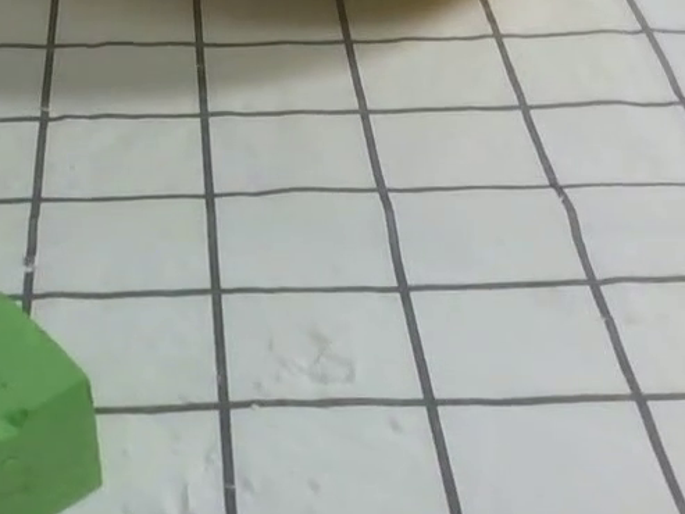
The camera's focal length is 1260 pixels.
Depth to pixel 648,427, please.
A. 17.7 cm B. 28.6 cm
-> B.
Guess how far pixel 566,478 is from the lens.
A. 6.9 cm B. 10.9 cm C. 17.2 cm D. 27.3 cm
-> D.
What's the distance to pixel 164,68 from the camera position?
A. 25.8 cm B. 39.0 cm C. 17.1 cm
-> B.
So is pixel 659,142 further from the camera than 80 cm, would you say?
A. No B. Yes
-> A.
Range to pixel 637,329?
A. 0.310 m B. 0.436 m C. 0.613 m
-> A.
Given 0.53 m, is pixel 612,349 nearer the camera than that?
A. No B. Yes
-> B.
